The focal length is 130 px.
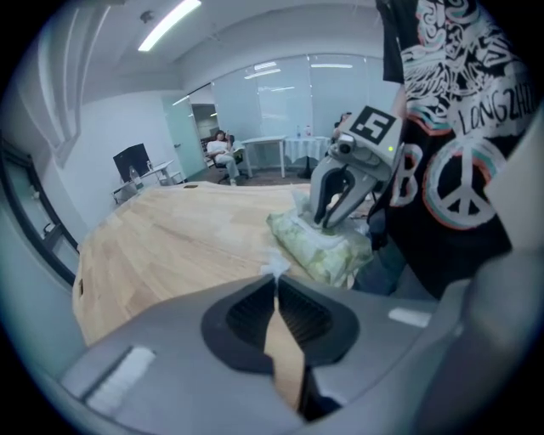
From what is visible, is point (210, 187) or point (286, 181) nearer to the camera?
point (210, 187)

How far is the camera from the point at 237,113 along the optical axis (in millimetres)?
2532

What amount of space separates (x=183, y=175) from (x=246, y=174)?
72.16 inches

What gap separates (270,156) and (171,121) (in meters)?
2.774

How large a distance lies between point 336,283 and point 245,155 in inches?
110.20

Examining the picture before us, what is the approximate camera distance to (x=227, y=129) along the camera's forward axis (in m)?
2.831

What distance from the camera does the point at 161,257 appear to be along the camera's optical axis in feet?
0.790

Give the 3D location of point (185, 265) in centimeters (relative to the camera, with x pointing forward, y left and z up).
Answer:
(22.3, 18.2, -10.9)

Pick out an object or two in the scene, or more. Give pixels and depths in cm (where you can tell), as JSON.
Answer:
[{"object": "small white tuft", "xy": [275, 265]}, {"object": "pack", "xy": [320, 245], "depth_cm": 17.3}]

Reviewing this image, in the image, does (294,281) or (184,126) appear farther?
(184,126)

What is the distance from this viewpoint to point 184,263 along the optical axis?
226 millimetres

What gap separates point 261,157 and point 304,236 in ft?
10.155

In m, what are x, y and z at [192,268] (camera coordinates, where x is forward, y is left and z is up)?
(0.216, 0.161, -0.111)

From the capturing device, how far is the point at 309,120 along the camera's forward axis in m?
2.215

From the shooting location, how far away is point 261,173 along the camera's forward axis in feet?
9.386

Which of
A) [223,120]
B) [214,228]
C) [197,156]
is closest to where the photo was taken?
[214,228]

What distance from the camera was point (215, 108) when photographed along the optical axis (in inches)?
100.73

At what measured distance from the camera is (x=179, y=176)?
2.769 meters
